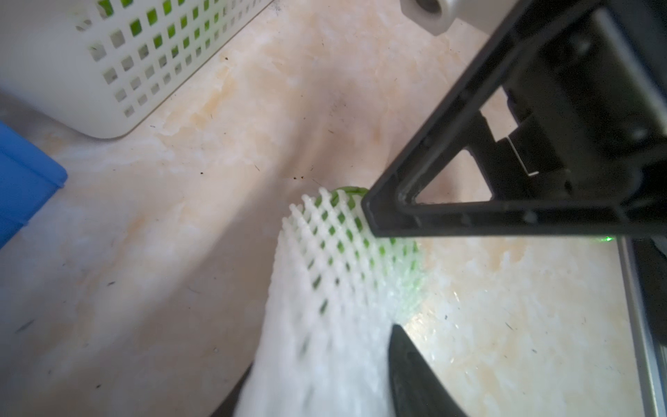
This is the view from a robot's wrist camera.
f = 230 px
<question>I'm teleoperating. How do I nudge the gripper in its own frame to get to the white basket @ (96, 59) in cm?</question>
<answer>Left by 10.8 centimetres, up by 9.5 centimetres and forward by 5.9 centimetres.</answer>
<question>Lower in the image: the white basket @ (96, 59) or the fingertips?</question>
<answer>The fingertips.</answer>
